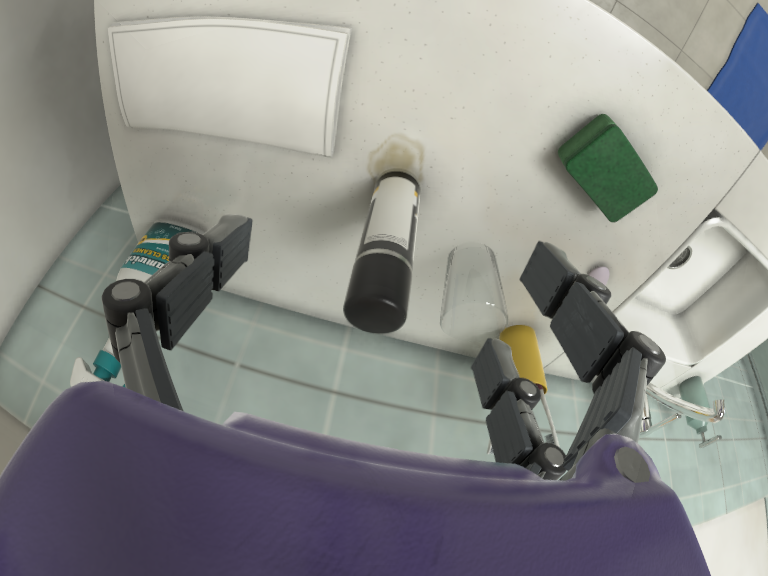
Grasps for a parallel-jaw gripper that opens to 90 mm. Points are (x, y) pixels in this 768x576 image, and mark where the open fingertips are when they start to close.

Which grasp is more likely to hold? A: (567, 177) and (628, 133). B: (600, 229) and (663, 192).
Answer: A

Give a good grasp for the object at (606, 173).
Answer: [[574, 190], [638, 140]]

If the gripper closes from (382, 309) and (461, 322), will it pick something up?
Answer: No

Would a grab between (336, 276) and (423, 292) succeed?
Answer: Yes

